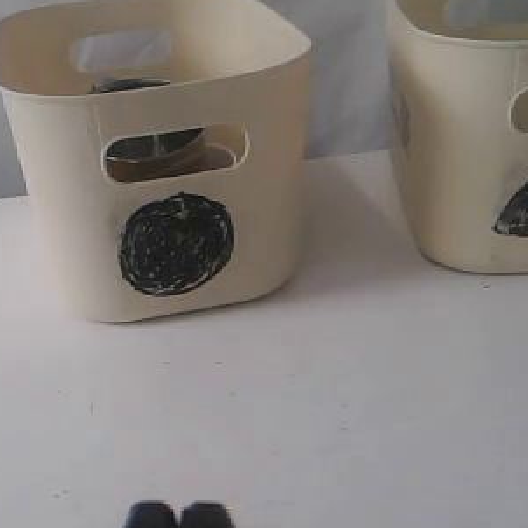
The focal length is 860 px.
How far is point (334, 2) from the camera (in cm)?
72.3
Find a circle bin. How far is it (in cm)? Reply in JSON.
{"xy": [152, 242], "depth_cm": 48.7}
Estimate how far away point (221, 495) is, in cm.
38.9
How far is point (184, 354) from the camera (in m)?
0.493
